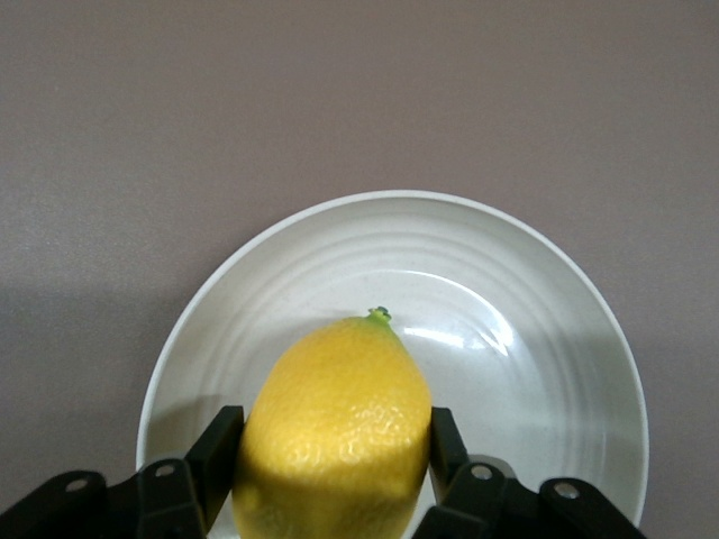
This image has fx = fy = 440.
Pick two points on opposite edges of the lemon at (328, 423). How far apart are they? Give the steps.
Real size ≈ 5.7 cm
Edge pixels: (246, 423), (429, 423)
Size in pixels = 429 − 246 = 183 px
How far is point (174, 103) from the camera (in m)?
0.185
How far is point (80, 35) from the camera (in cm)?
18.1
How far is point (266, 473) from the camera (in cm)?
12.1
